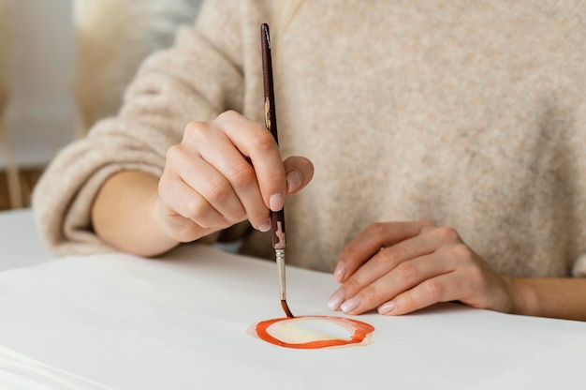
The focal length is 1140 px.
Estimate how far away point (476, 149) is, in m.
0.93
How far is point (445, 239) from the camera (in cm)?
81.7
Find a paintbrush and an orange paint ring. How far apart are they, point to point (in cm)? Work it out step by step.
Paintbrush: at (271, 127), depth ≈ 74.1 cm
Orange paint ring: at (317, 344), depth ≈ 69.9 cm
Gap across the image ≈ 13.8 cm
Depth gap = 74.1 - 69.9 = 4.2 cm
Straight-line distance = sqrt(gap across the image^2 + depth gap^2) = sqrt(13.8^2 + 4.2^2) = 14.4 cm
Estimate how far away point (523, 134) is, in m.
0.92
